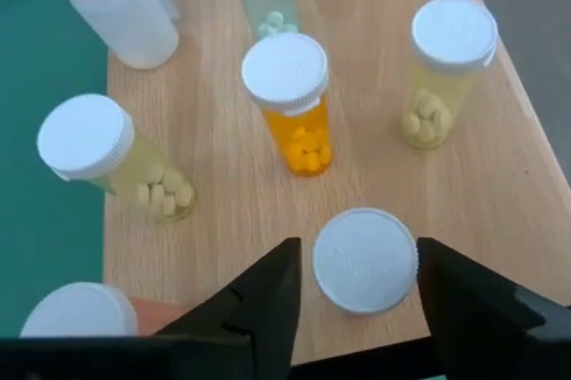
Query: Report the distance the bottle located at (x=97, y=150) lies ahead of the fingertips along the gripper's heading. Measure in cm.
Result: 1.1 cm
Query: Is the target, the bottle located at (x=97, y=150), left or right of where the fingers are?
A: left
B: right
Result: A
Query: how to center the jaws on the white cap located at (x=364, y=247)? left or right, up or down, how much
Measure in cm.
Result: Left by 0.2 cm and up by 0.8 cm
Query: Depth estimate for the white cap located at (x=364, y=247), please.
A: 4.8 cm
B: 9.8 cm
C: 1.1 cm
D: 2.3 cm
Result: B
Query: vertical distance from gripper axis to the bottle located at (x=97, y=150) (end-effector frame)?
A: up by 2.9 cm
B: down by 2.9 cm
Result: A
